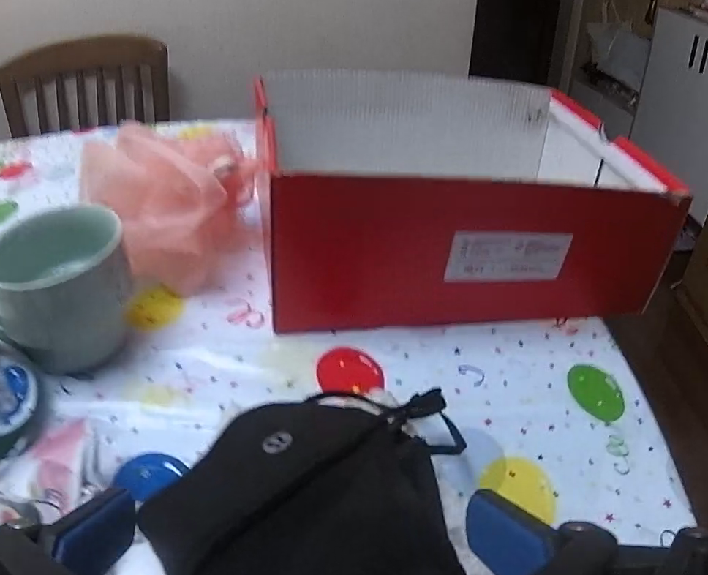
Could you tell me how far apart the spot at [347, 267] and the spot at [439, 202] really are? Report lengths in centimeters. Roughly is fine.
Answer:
approx. 6cm
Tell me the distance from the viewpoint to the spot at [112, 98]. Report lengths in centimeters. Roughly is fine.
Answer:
approx. 118cm
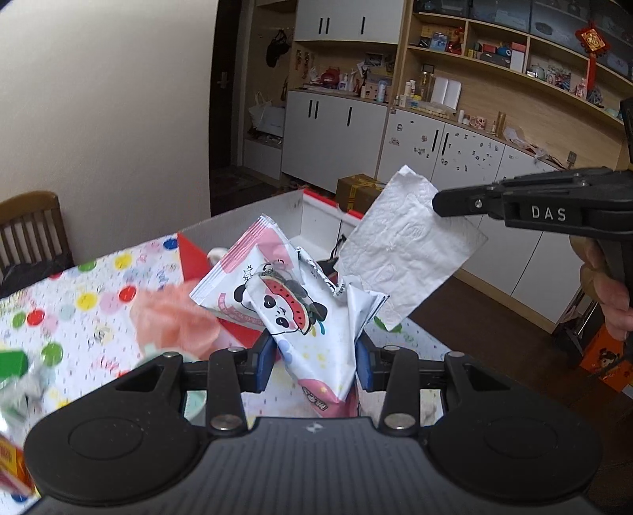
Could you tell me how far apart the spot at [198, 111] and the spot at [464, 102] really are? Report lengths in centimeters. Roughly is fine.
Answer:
approx. 174cm
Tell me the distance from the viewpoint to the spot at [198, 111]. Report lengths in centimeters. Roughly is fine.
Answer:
approx. 112cm
